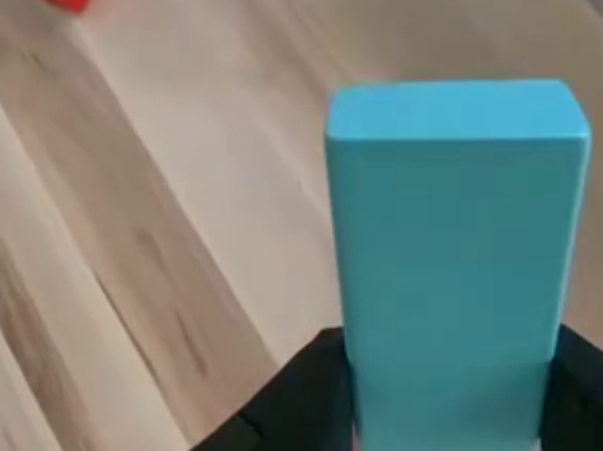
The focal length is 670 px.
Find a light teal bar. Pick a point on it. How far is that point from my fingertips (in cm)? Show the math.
Where the fingertips would meet: pixel (442, 355), depth ≈ 10.9 cm
Light teal bar: pixel (456, 271), depth ≈ 8.4 cm
Forward = object depth - fingertip depth = 8.4 - 10.9 = -2.5 cm
Right of the fingertips ≈ -0.1 cm
Down from the fingertips ≈ -1.5 cm
Straight-line distance = sqrt(forward^2 + right^2 + down^2) = sqrt((-2.5)^2 + (-0.1)^2 + (-1.5)^2) = 2.9 cm
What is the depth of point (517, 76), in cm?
25.1
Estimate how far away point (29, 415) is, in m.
0.25
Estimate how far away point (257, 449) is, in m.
0.07
